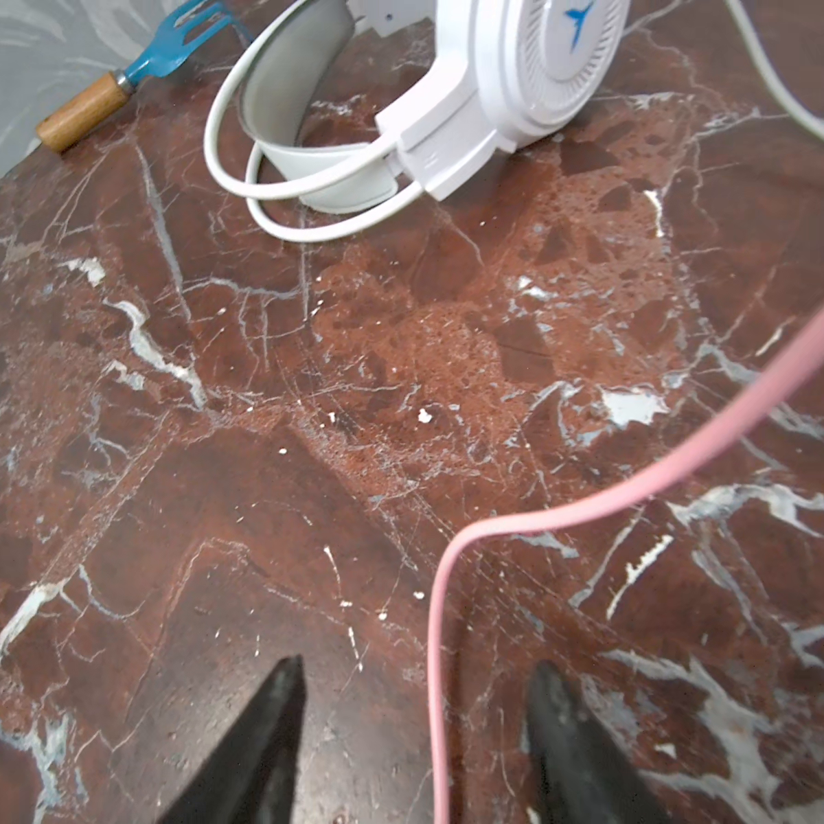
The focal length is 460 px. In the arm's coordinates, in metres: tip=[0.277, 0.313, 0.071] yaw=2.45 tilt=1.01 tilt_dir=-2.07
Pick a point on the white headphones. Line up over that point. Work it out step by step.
White headphones: at (479, 71)
Spot straight below the gripper: (462, 686)
Gap right in the image ~ 0.033 m
Gap up in the image ~ 0.204 m
Image right, in the arm's axes = (cos(yaw), sin(yaw)) = (cos(2.45), sin(2.45)) = (-0.770, 0.638)
Image up, in the arm's axes = (-sin(yaw), cos(yaw)) = (-0.638, -0.770)
Move = gap right * image right + gap up * image up = 0.033 * (-0.770, 0.638) + 0.204 * (-0.638, -0.770) = (-0.156, -0.136) m
Target = tip + move = (0.277, 0.313) + (-0.156, -0.136) = (0.121, 0.177) m
Length of the move = sqrt((-0.156)**2 + (-0.136)**2) = 0.207 m
Lined up already (within 0.02 m)? 0.207 >= 0.02, so no
